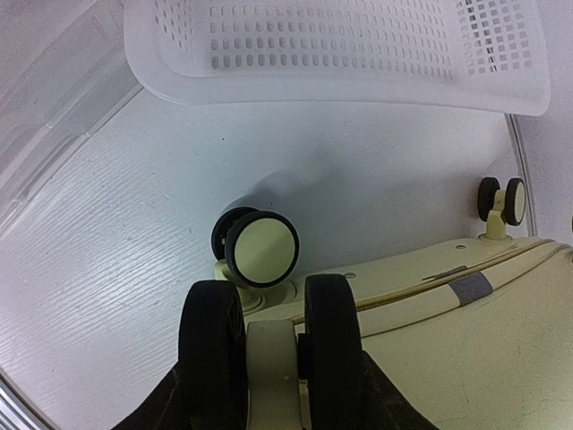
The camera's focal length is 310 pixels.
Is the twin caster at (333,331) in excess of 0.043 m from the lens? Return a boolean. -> True
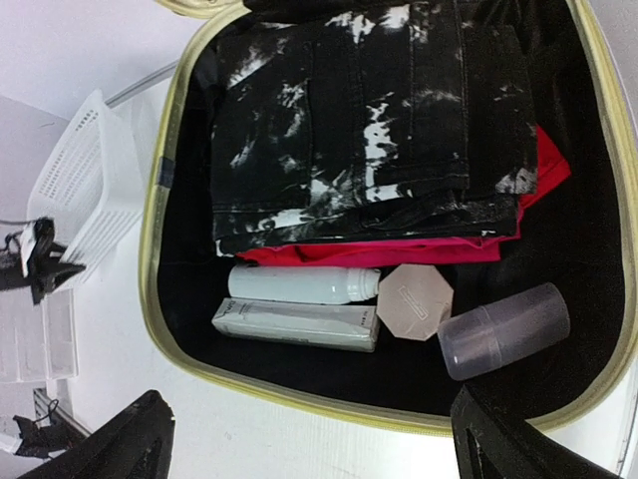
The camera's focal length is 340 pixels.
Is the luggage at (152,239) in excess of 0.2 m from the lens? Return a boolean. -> True
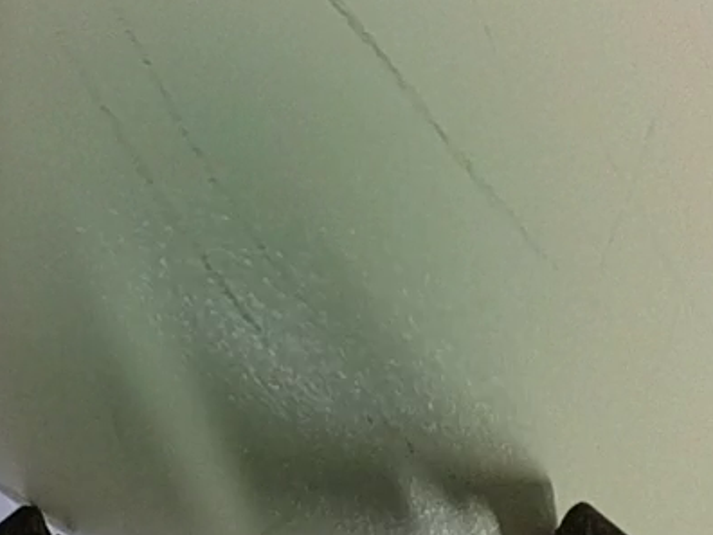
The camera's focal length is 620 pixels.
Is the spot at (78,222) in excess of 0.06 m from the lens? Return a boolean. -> True
